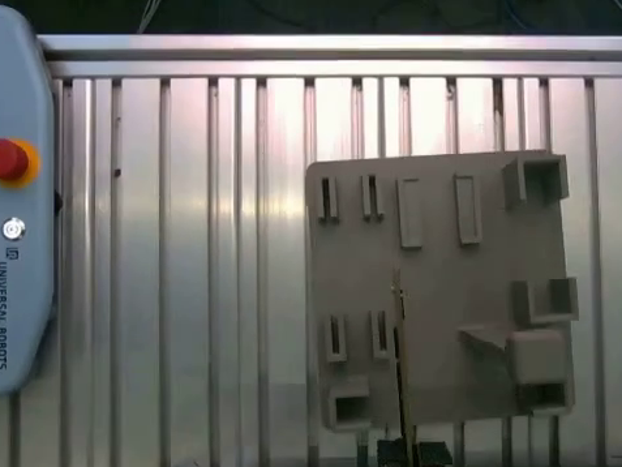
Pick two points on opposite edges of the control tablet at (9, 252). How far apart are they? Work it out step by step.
True size ≈ 28.7 cm
Endpoints: (9, 8), (9, 391)
Size in pixels = 391 - 8 = 383 px
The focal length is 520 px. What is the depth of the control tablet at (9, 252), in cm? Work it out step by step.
Depth = focal length * true size / size in pixels = 520 * 28.7 / 383 = 39.0 cm
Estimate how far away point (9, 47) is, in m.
0.386
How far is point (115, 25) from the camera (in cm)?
126.0
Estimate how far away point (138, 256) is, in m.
0.417
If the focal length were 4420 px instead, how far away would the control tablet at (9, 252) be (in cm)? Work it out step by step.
Depth = focal length * true size / size in pixels = 4420 * 28.7 / 383 = 331.2 cm
